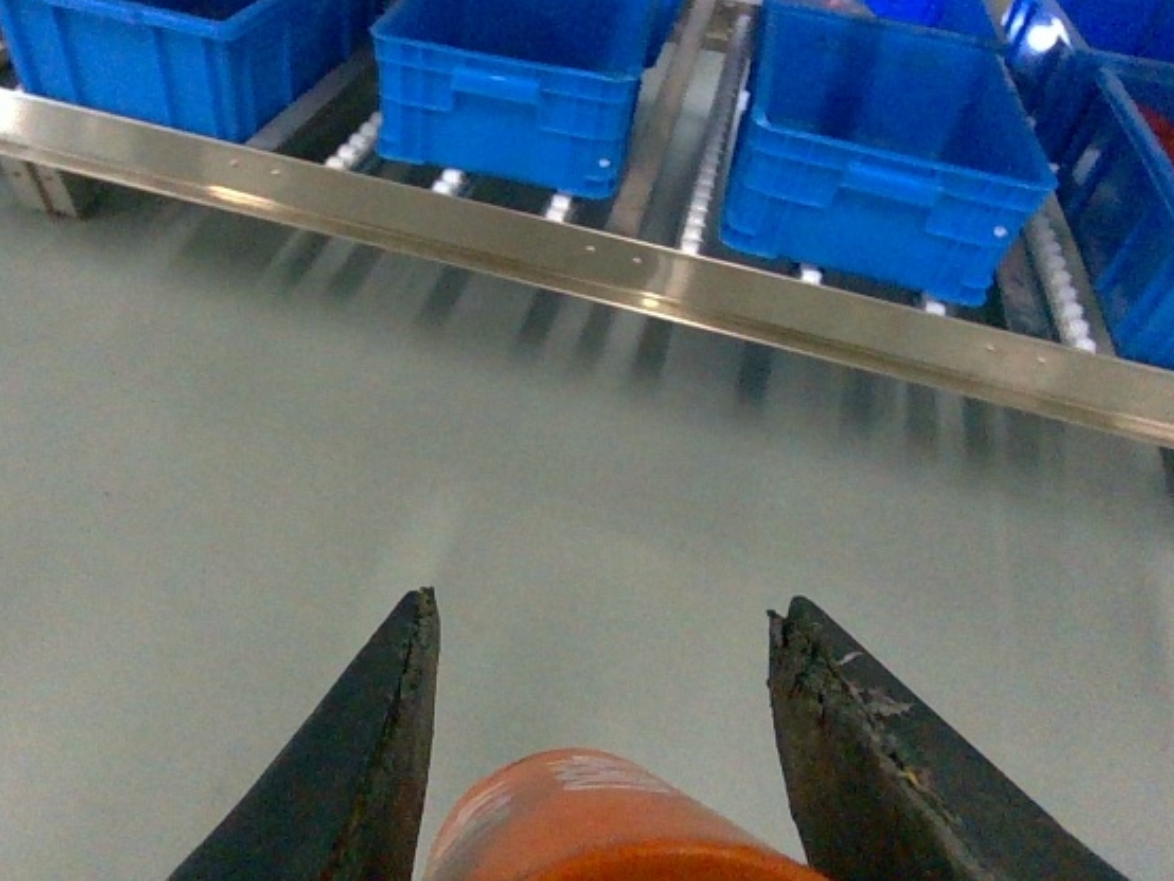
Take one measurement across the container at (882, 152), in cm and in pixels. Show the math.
True size ≈ 32.5 cm
Edge pixels: (747, 120), (1048, 193)
Size in the image = √((1048 − 747)² + (193 − 120)²) = 310 px
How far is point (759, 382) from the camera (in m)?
1.351
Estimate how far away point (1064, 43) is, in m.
1.266
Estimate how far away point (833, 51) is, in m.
1.239
